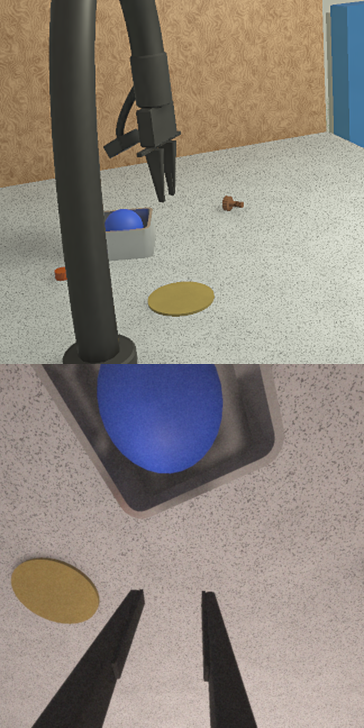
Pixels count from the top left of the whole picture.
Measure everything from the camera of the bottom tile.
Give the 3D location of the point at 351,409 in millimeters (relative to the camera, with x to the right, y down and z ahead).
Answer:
(119, -96, 130)

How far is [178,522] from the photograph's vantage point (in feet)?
0.593

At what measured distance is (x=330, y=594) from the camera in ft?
0.676

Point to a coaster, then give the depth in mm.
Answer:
(55, 590), 227 mm

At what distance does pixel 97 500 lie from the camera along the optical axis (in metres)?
0.177

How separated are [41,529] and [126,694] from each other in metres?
0.306

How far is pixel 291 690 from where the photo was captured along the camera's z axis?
30.0 centimetres

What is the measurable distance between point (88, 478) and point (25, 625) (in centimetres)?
22.6

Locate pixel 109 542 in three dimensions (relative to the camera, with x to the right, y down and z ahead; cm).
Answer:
(-7.1, -0.3, 19.7)

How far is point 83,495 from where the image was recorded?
17.6cm

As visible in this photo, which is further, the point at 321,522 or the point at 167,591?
the point at 167,591

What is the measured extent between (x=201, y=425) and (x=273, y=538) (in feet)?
0.422

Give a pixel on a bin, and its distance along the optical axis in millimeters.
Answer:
(234,439), 142 millimeters

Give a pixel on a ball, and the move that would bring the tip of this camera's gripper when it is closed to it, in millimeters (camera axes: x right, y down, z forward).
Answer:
[161, 412], offset (-4, -83, -16)

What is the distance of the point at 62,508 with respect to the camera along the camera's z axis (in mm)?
183

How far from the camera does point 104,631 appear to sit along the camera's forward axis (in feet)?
0.235

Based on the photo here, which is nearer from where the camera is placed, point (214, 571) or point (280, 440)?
point (280, 440)

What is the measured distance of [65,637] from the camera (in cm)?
27.4

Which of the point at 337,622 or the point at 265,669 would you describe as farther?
the point at 265,669

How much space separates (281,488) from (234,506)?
0.041 metres
